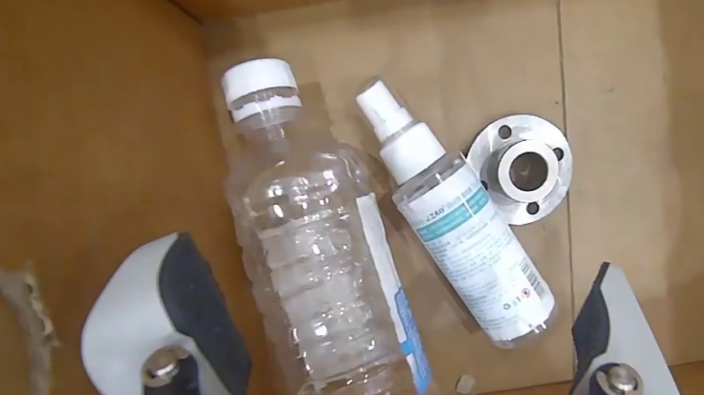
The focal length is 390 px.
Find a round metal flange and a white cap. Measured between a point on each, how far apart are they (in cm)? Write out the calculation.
Round metal flange: at (523, 157), depth ≈ 18.3 cm
White cap: at (413, 148), depth ≈ 17.6 cm
Difference in the image plane ≈ 5.2 cm
Depth difference = 18.3 − 17.6 = 0.7 cm
Distance = √(difference in the image plane² + depth difference²) = √(5.2² + 0.7²) = 5.2 cm
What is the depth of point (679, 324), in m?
0.22
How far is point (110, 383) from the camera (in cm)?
8.1
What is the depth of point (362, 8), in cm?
19.3
